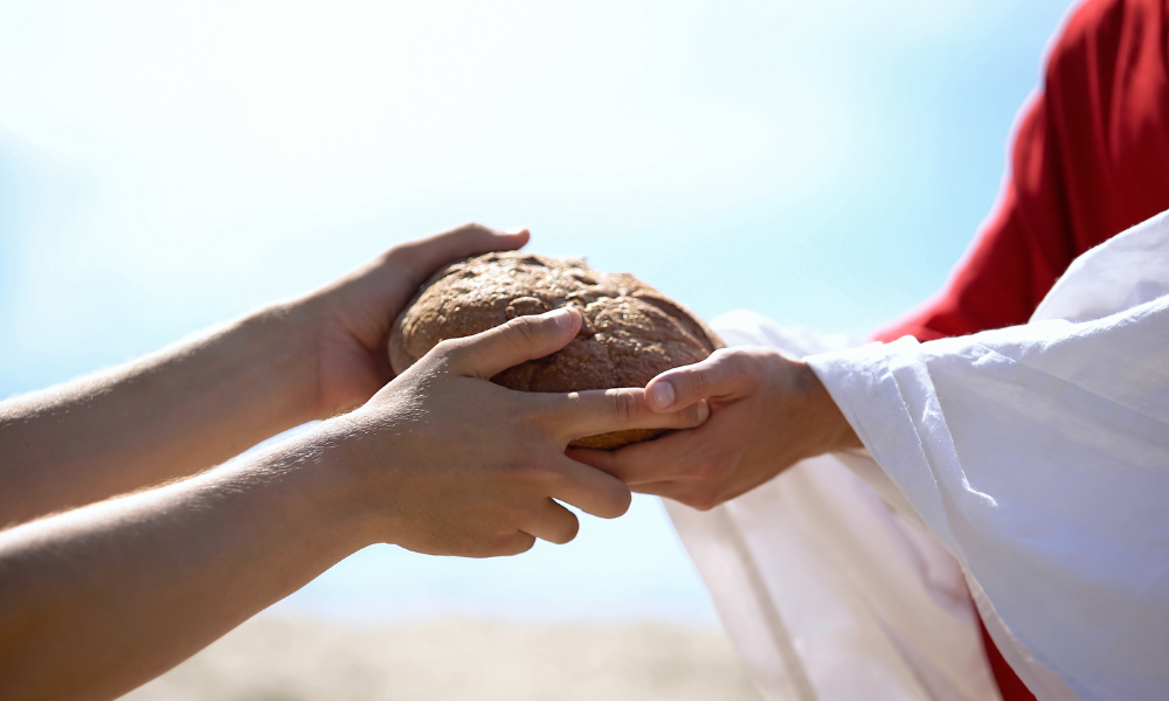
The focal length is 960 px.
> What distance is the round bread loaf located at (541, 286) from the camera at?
around 53.0 cm
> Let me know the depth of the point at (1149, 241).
around 48.0 cm
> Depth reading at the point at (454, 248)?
around 62.2 cm
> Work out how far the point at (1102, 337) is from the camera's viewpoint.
around 45.2 cm
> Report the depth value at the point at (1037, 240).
around 65.6 cm
